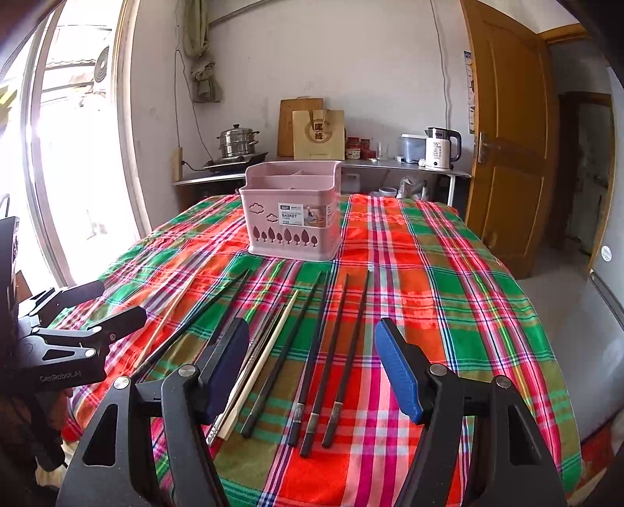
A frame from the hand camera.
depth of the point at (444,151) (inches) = 40.3
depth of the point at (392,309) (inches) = 10.2
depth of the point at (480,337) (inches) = 8.1
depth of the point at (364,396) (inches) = 6.8
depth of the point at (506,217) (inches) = 44.5
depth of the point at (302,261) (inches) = 14.4
